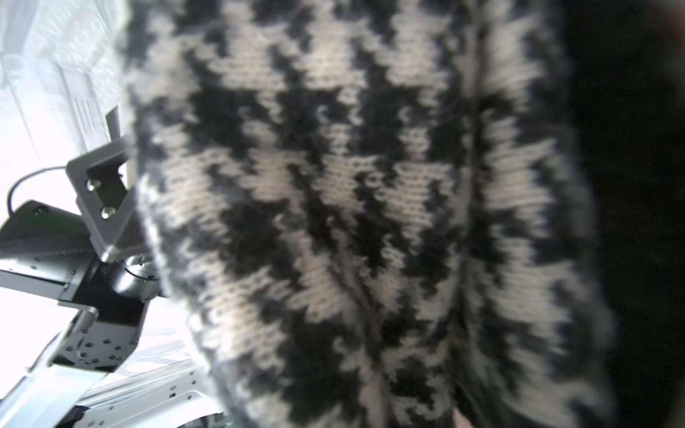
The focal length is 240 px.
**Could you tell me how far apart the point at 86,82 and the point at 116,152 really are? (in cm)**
49.8

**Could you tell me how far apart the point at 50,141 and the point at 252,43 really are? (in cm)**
68.8

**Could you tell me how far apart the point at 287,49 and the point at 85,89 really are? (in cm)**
65.8

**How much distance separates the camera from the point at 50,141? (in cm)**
46.4

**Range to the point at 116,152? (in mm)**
154

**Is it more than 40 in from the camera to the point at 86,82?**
No.

